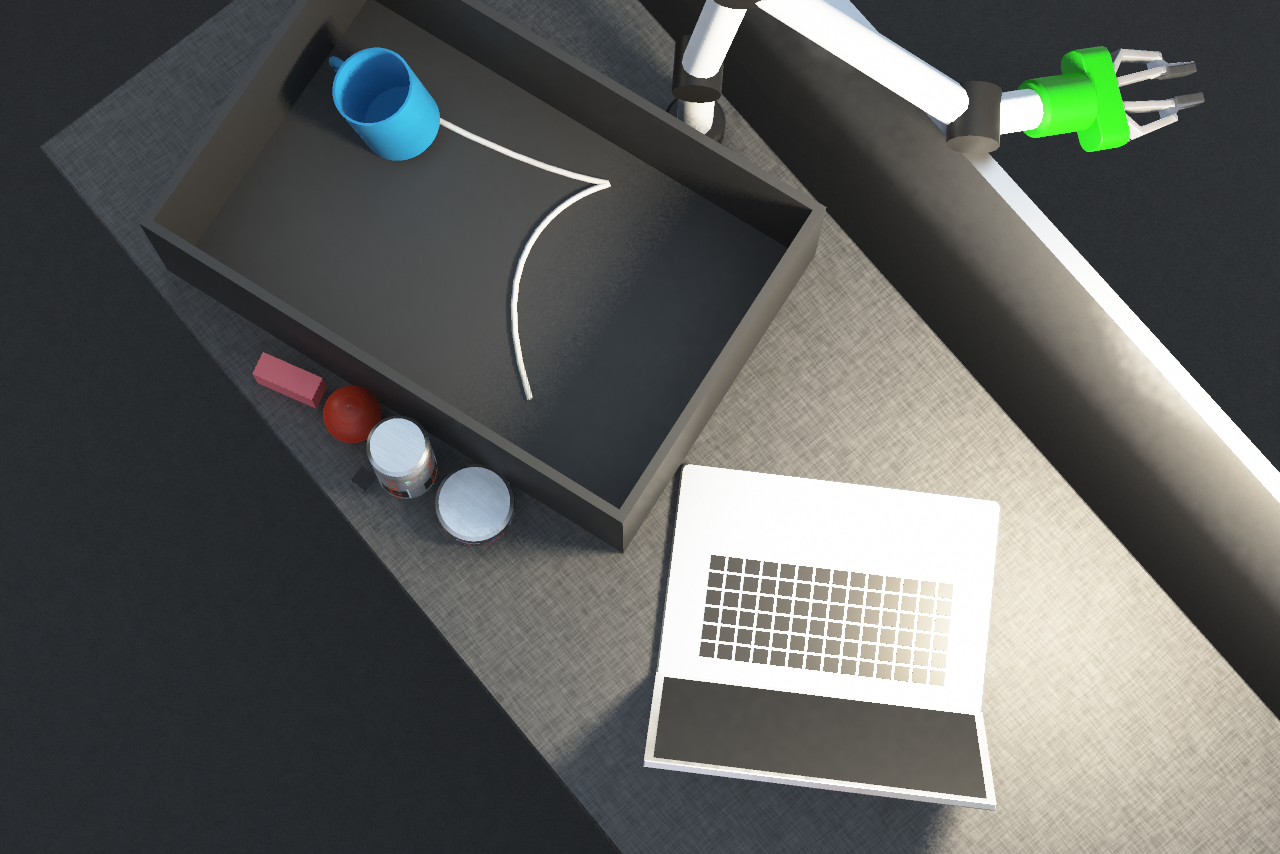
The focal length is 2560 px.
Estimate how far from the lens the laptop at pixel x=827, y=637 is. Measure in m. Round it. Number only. 2.7
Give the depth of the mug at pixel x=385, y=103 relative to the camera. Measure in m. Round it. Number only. 2.9
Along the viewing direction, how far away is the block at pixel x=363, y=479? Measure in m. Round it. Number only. 2.8
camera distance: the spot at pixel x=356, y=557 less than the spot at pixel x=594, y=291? no
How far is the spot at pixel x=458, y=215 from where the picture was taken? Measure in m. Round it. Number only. 2.9
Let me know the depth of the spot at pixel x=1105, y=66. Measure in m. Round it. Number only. 2.6
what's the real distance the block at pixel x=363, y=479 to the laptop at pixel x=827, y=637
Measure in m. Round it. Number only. 0.5
